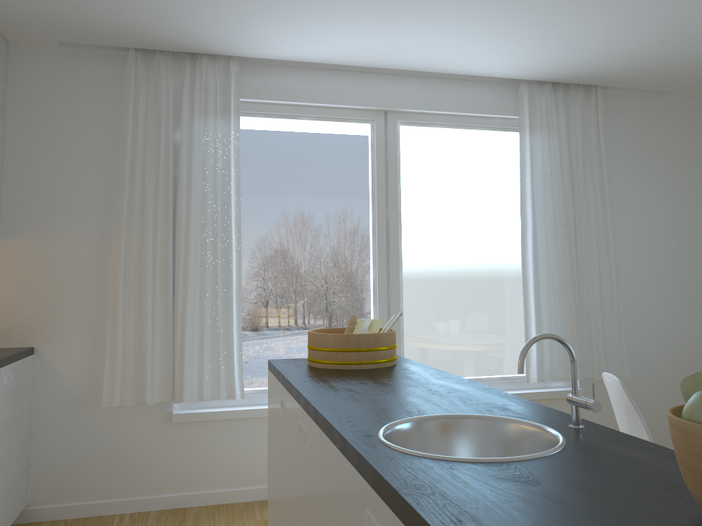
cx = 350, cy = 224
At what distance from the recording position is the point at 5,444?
2935mm

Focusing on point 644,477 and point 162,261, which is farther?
point 162,261

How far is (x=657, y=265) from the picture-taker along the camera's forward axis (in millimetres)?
4494

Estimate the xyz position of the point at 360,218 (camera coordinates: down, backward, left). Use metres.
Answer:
(-0.04, -4.07, -0.06)

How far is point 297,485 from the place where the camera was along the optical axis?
75.4 inches

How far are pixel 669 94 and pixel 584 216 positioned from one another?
1.27 m

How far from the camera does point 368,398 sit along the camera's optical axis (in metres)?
1.76

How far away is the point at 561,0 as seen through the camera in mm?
3068

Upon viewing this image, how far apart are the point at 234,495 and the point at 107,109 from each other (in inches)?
95.4

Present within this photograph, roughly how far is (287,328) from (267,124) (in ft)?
4.36

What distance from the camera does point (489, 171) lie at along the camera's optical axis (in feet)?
14.2

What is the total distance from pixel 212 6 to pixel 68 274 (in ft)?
5.67

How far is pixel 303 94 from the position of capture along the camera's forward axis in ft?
13.0

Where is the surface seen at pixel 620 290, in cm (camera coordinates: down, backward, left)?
(47, -432, -192)

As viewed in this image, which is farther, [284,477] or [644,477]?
[284,477]

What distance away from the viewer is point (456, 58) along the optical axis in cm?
385

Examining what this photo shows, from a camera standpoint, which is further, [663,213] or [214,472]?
[663,213]

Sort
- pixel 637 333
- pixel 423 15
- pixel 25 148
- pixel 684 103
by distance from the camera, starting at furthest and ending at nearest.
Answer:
1. pixel 684 103
2. pixel 637 333
3. pixel 25 148
4. pixel 423 15

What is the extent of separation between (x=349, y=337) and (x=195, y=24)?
1979 mm

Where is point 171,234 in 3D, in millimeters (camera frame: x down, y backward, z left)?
(58, -3586, 1060)

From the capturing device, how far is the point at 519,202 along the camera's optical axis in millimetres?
4370

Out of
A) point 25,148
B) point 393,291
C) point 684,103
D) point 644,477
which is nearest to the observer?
point 644,477

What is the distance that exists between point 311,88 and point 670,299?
3042mm
